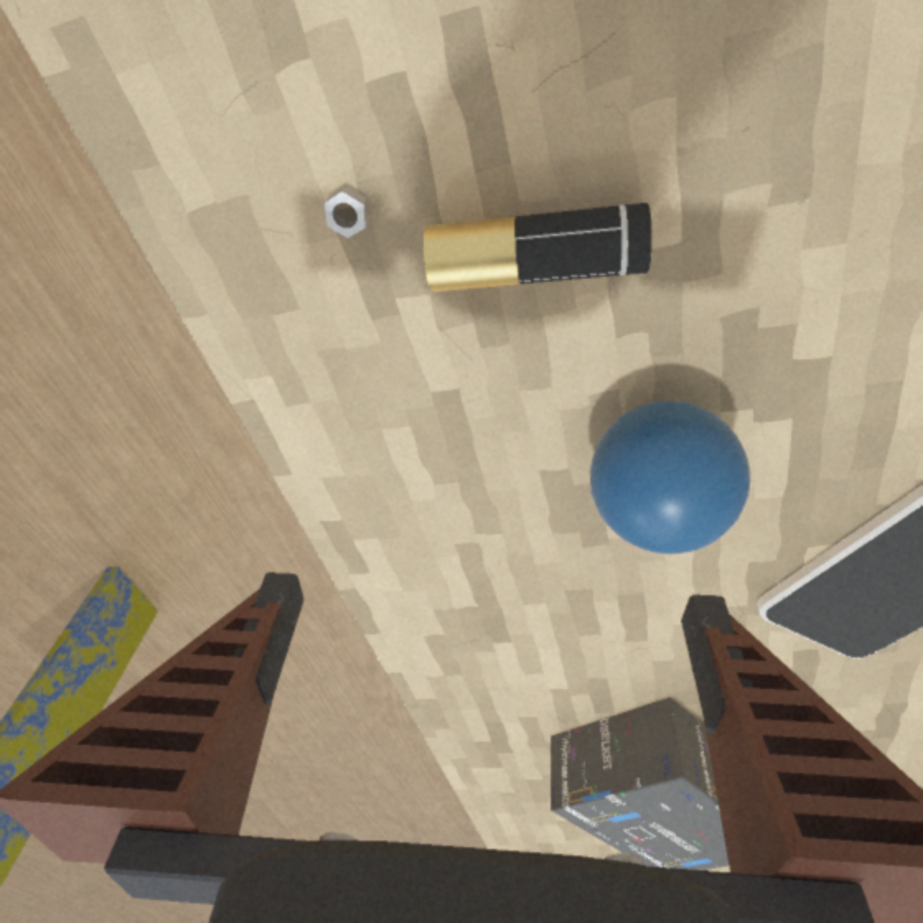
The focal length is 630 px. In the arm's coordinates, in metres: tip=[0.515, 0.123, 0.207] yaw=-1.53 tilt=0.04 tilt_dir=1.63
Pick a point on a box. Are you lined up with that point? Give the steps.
Box: pixel (641, 785)
Spot straight below the gripper: (514, 310)
Offset right in the picture ≈ 0.087 m
Offset up in the picture ≈ -0.268 m
Picture right, in the arm's axes = (cos(yaw), sin(yaw)) = (cos(-1.53), sin(-1.53)) = (0.041, -0.999)
Picture up, in the arm's axes = (-sin(yaw), cos(yaw)) = (0.999, 0.041)
Move = offset right * picture right + offset up * picture up = 0.087 * (0.041, -0.999) + (-0.268) * (0.999, 0.041) = (-0.264, -0.098) m
Target = tip + move = (0.515, 0.123) + (-0.264, -0.098) = (0.251, 0.025) m
Distance to move = sqrt((-0.264)^2 + (-0.098)^2) = 0.282 m
Lined up (within 0.02 m)? 0.282 >= 0.02, so no
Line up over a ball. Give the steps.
Ball: pixel (669, 477)
Spot straight below the gripper: (514, 310)
Offset right in the picture ≈ 0.055 m
Offset up in the picture ≈ -0.032 m
Picture right, in the arm's axes = (cos(yaw), sin(yaw)) = (cos(-1.53), sin(-1.53)) = (0.041, -0.999)
Picture up, in the arm's axes = (-sin(yaw), cos(yaw)) = (0.999, 0.041)
Move = offset right * picture right + offset up * picture up = 0.055 * (0.041, -0.999) + (-0.032) * (0.999, 0.041) = (-0.030, -0.056) m
Target = tip + move = (0.515, 0.123) + (-0.030, -0.056) = (0.485, 0.067) m
Distance to move = sqrt((-0.030)^2 + (-0.056)^2) = 0.064 m
Lined up before moving (within 0.02 m)? 0.064 >= 0.02, so no
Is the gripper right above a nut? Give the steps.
Nut: pixel (342, 223)
Spot straight below the gripper: (514, 310)
Offset right in the picture ≈ -0.060 m
Offset up in the picture ≈ 0.030 m
Picture right, in the arm's axes = (cos(yaw), sin(yaw)) = (cos(-1.53), sin(-1.53)) = (0.041, -0.999)
Picture up, in the arm's axes = (-sin(yaw), cos(yaw)) = (0.999, 0.041)
Move = offset right * picture right + offset up * picture up = -0.060 * (0.041, -0.999) + 0.030 * (0.999, 0.041) = (0.028, 0.061) m
Target = tip + move = (0.515, 0.123) + (0.028, 0.061) = (0.543, 0.184) m
Distance to move = sqrt(0.028^2 + 0.061^2) = 0.067 m
Lined up (within 0.02 m)? 0.067 >= 0.02, so no
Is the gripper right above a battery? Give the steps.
Battery: pixel (539, 248)
Spot straight below the gripper: (514, 310)
Offset right in the picture ≈ 0.006 m
Offset up in the picture ≈ 0.031 m
Picture right, in the arm's axes = (cos(yaw), sin(yaw)) = (cos(-1.53), sin(-1.53)) = (0.041, -0.999)
Picture up, in the arm's axes = (-sin(yaw), cos(yaw)) = (0.999, 0.041)
Move = offset right * picture right + offset up * picture up = 0.006 * (0.041, -0.999) + 0.031 * (0.999, 0.041) = (0.031, -0.005) m
Target = tip + move = (0.515, 0.123) + (0.031, -0.005) = (0.546, 0.118) m
Distance to move = sqrt(0.031^2 + (-0.005)^2) = 0.031 m
Lined up (within 0.02 m)? 0.031 >= 0.02, so no
